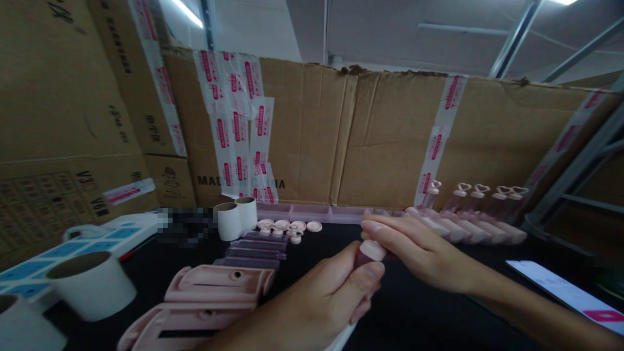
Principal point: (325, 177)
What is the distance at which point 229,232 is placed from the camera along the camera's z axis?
34.1 centimetres

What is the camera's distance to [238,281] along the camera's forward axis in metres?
0.25

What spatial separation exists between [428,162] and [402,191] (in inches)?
4.84

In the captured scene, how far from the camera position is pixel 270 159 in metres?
0.41

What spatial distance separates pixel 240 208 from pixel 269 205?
0.12 metres

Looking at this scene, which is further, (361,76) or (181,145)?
(181,145)

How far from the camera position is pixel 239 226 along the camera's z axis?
35.8 centimetres

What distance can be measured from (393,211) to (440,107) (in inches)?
14.58

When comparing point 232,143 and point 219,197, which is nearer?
point 232,143

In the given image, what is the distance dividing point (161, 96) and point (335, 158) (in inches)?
16.07

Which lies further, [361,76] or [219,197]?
[219,197]

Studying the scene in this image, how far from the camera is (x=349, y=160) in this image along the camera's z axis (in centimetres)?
42.1

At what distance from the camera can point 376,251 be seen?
0.484ft

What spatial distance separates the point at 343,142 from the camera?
1.310 ft

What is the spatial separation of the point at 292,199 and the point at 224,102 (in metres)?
0.34

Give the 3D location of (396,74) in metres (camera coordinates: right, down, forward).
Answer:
(0.150, -0.289, 0.336)

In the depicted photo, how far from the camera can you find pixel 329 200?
0.47 meters

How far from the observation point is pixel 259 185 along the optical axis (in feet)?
1.43

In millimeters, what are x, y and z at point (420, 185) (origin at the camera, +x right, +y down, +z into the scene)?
(276, 32, 461)

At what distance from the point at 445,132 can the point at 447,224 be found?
313 millimetres

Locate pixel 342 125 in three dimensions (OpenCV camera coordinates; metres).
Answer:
(0.041, -0.165, 0.380)
